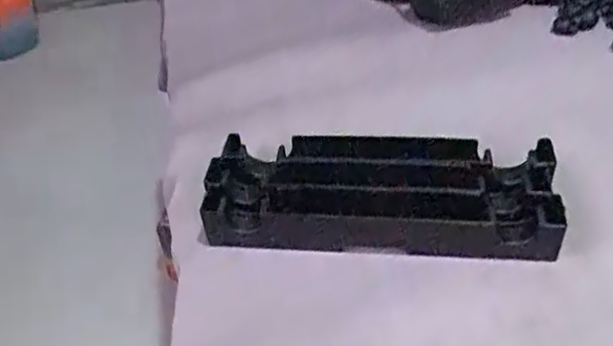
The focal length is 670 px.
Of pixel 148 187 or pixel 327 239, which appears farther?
pixel 148 187

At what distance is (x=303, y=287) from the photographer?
36.9 centimetres

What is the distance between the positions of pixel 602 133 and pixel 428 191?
0.657ft

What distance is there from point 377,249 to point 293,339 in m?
0.076

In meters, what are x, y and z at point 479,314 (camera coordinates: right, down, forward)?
(0.089, 0.073, 0.349)

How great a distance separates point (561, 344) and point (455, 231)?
7.8 centimetres

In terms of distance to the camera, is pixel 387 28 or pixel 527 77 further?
pixel 387 28

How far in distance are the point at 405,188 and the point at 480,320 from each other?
0.083 m

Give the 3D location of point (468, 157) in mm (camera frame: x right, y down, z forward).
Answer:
(96, -9, 402)

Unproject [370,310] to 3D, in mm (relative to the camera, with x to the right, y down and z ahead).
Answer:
(33, 72, 355)

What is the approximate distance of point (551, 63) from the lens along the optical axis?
54.8 centimetres

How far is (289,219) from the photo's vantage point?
39.5cm

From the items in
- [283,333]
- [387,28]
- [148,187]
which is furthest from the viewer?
[148,187]

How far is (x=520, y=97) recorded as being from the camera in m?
0.532

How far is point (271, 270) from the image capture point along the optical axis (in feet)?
1.252

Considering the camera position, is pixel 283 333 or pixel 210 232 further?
pixel 210 232

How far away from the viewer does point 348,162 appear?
403 millimetres

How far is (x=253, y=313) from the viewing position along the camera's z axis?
35.5cm

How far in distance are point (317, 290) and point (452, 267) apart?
77 mm

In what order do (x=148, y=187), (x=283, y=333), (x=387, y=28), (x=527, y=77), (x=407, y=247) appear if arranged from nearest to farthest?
(x=283, y=333) → (x=407, y=247) → (x=527, y=77) → (x=387, y=28) → (x=148, y=187)

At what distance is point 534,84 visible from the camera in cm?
54.0

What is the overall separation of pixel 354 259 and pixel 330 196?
0.039m

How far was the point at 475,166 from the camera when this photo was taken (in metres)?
0.395
